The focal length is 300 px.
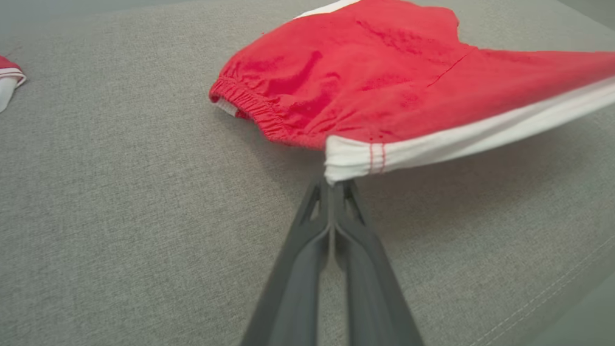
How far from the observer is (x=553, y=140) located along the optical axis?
0.266 m

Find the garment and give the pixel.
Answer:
[353,159]

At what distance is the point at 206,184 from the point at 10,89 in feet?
0.662

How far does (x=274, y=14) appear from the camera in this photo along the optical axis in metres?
0.364

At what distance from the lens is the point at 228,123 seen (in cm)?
24.1

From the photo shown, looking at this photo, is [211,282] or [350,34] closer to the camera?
[211,282]

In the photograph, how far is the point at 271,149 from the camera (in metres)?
0.229

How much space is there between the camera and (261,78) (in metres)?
0.235

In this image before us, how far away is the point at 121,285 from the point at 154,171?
7.7 cm

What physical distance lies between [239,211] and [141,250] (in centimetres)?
6.1

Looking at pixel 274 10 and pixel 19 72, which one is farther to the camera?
pixel 274 10

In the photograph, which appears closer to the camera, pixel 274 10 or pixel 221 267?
pixel 221 267

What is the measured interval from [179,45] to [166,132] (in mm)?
124

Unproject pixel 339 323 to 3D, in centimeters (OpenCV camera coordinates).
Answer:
(1.9, 8.9, 17.6)

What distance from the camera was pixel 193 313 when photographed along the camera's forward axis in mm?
167

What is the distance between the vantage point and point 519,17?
1.379 feet

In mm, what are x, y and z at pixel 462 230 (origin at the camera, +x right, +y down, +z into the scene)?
(112, 42, 211)

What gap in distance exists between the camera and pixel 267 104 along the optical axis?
22.1 centimetres
